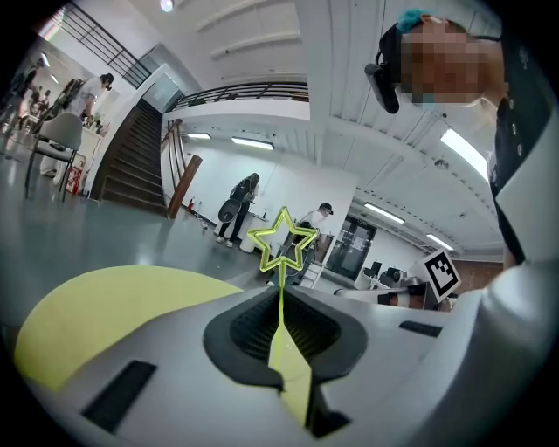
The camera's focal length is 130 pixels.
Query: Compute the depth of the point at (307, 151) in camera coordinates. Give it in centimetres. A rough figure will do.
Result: about 270 cm
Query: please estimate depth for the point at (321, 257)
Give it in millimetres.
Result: about 2424 mm
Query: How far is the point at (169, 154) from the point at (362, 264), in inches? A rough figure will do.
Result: about 268 in
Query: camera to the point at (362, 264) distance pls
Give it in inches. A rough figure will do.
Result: about 172 in
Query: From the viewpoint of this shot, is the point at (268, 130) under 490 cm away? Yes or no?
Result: yes
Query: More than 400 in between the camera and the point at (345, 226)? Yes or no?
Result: no
